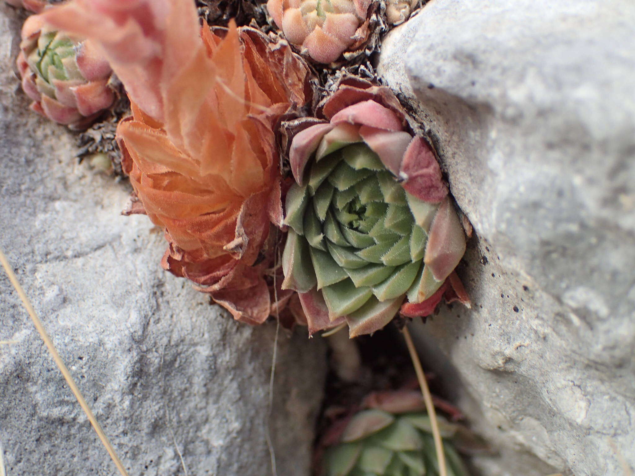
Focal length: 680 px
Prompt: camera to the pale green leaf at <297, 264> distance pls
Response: 11.4 cm

